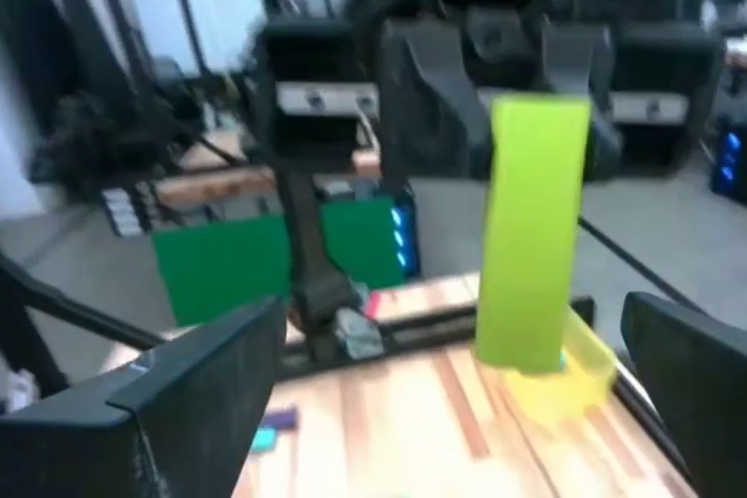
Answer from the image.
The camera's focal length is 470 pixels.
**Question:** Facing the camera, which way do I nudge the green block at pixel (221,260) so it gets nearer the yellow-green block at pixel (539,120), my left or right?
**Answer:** Left

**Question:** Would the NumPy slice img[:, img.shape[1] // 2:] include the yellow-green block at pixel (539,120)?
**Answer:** Yes

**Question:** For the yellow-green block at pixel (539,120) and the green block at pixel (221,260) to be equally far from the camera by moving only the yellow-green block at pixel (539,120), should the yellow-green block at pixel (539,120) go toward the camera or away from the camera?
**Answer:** Away from the camera

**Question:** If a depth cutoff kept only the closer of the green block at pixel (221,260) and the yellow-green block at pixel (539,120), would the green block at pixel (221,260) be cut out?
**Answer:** Yes

